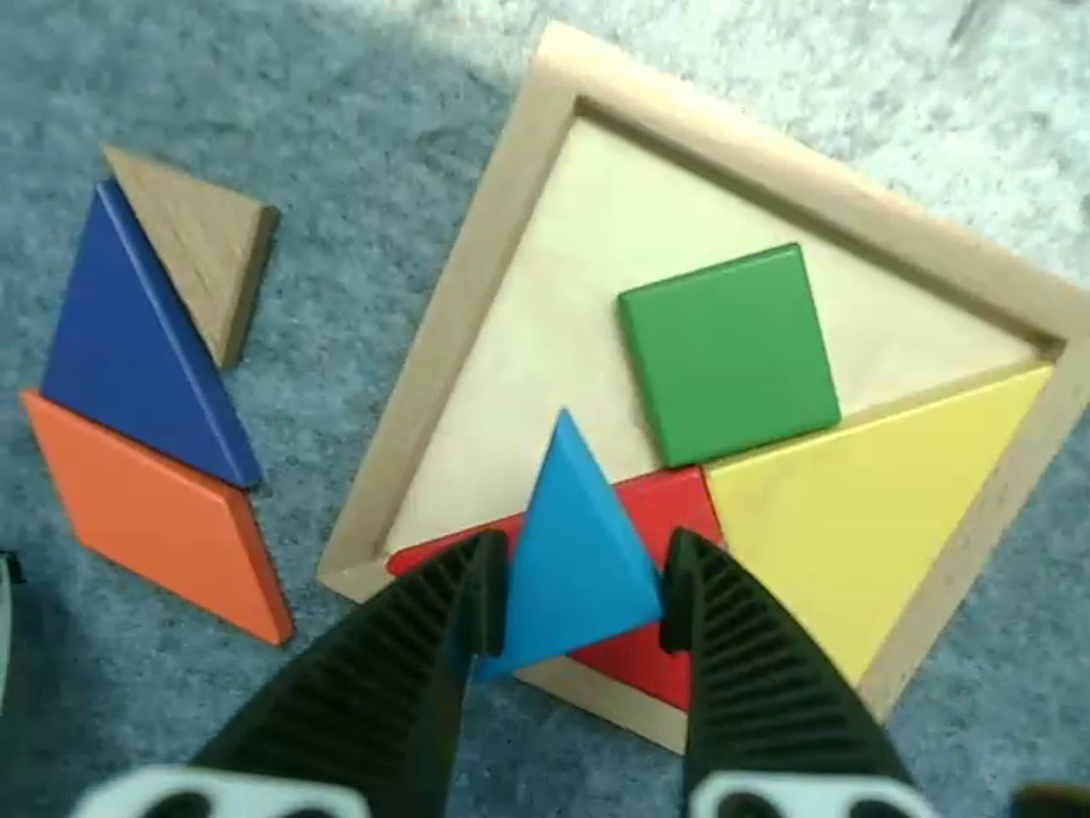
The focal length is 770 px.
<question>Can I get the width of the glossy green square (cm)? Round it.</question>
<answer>3 centimeters</answer>
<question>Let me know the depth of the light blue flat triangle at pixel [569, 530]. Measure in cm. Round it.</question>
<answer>Close to 11 centimeters.</answer>
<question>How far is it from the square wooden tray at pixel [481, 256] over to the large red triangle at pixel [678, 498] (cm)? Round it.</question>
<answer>My estimate is 6 centimeters.</answer>
